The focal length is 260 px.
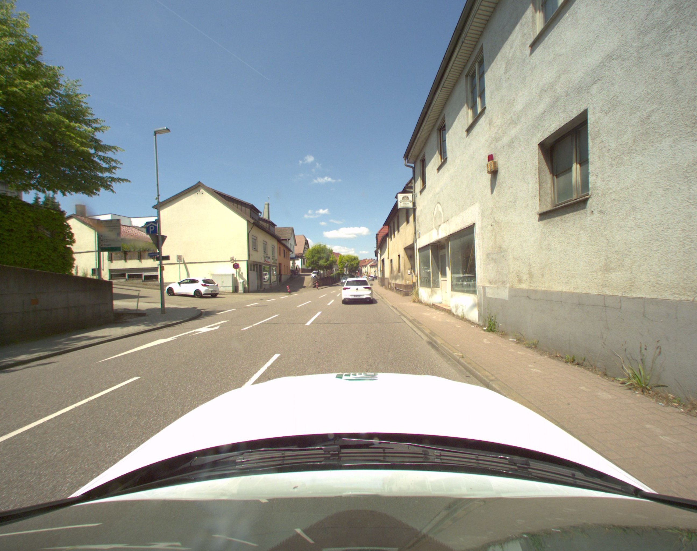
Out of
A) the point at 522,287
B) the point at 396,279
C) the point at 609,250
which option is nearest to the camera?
the point at 609,250

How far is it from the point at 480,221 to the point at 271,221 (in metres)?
31.2

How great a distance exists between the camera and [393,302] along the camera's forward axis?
47.5ft

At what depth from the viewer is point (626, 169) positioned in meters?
3.02

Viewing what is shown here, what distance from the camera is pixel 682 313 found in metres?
2.51

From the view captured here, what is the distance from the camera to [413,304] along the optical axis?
11912 millimetres

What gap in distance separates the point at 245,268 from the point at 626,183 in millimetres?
26001

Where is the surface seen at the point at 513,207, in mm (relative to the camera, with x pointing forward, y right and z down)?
(5154, 3170, -1297)

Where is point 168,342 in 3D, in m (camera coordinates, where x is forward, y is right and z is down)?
(6.54, -4.64, 1.70)

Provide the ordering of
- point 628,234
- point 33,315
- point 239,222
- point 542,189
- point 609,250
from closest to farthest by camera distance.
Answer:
point 628,234, point 609,250, point 542,189, point 33,315, point 239,222

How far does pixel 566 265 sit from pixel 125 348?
904cm

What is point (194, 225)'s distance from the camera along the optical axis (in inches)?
1001

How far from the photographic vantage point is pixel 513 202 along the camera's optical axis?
5.17 m

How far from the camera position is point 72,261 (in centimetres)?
996

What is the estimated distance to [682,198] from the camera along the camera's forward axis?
252 cm

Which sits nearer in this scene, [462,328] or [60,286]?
[462,328]

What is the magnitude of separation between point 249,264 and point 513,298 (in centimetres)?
2576

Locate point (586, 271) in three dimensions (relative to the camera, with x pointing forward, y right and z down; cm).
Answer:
(357, 320, -3)

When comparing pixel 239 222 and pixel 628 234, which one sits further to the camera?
pixel 239 222

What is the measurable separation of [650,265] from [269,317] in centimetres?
952

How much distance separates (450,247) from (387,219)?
504 inches

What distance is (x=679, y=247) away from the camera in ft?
8.36

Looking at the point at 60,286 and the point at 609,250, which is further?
the point at 60,286
